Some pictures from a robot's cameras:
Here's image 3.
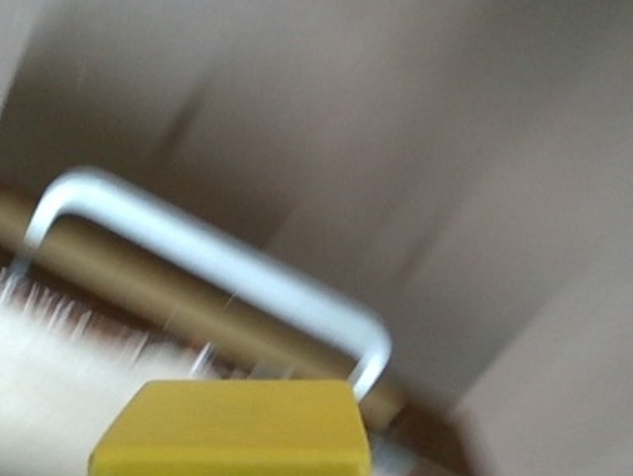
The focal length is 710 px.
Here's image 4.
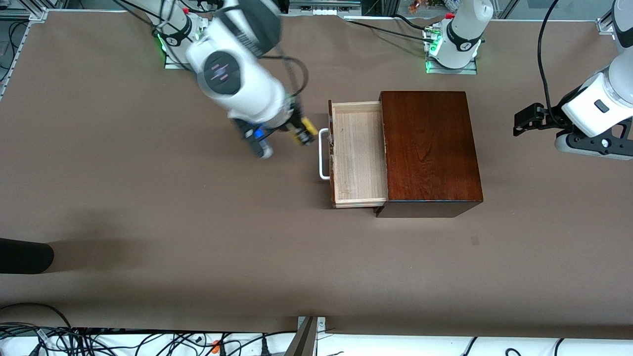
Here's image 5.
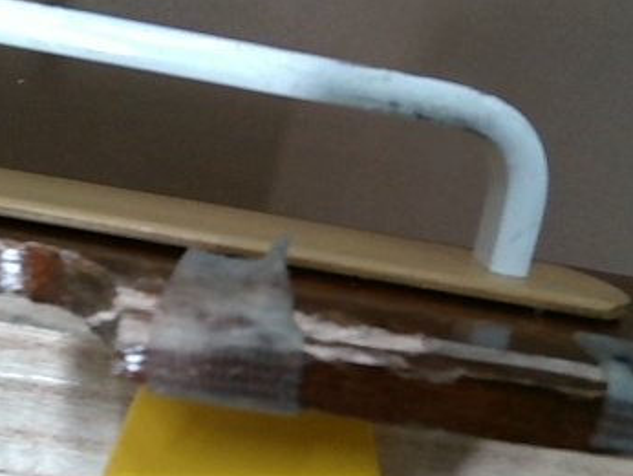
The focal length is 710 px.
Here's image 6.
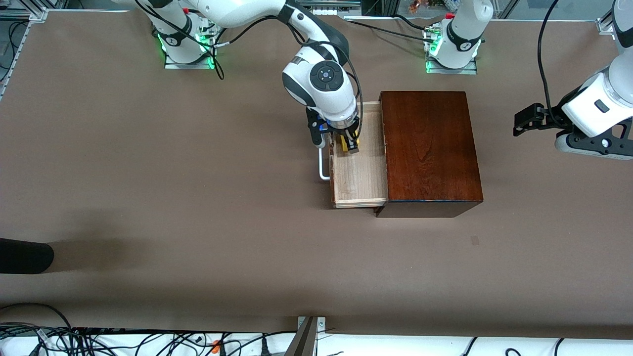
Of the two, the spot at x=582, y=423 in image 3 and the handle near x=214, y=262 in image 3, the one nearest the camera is the handle near x=214, y=262 in image 3.
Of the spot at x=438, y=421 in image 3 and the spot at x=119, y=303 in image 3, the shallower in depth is the spot at x=119, y=303 in image 3.
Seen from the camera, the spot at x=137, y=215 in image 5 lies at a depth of 117 millimeters.
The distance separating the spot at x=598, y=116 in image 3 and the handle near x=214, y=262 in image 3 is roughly 257 millimeters.
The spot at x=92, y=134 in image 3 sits 418 millimeters from the camera.
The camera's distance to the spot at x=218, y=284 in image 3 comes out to 312 millimeters.
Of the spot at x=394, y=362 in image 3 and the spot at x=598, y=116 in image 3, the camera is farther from the spot at x=394, y=362 in image 3.
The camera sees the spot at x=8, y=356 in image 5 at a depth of 160 millimeters.
